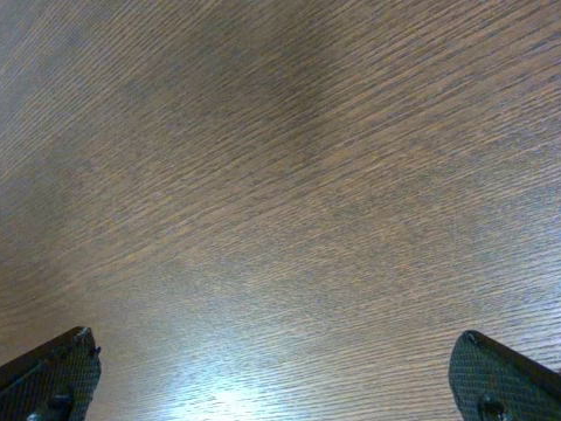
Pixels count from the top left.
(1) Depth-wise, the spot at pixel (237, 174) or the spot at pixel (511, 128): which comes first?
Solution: spot at pixel (511, 128)
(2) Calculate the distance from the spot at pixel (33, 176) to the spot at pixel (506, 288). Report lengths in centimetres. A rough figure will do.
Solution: 30
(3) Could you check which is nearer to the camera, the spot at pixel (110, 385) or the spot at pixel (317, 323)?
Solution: spot at pixel (317, 323)
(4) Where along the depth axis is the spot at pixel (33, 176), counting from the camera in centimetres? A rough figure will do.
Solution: 27
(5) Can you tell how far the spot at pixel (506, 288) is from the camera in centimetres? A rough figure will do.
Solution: 17
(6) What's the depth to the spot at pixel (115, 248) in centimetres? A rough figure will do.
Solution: 25
